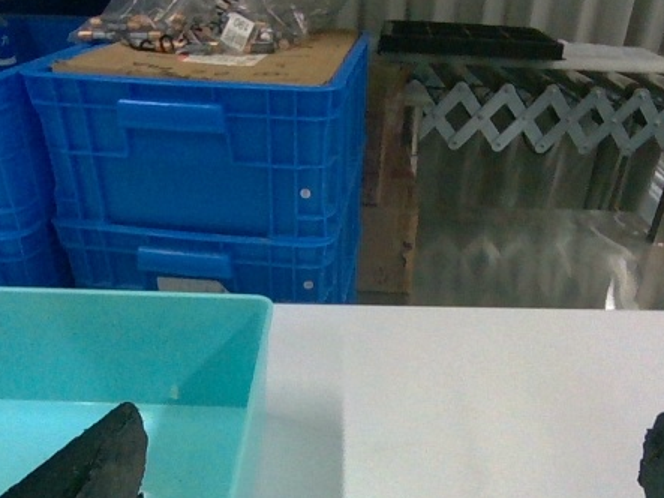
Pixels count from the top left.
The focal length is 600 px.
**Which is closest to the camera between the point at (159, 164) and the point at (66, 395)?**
The point at (66, 395).

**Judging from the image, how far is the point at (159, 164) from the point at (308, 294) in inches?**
Approximately 8.2in.

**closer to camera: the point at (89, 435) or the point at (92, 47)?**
The point at (89, 435).

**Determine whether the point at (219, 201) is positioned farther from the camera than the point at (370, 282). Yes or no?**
No.

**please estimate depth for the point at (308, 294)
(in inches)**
Approximately 26.5in.

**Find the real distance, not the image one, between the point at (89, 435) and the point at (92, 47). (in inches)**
Approximately 30.0in.

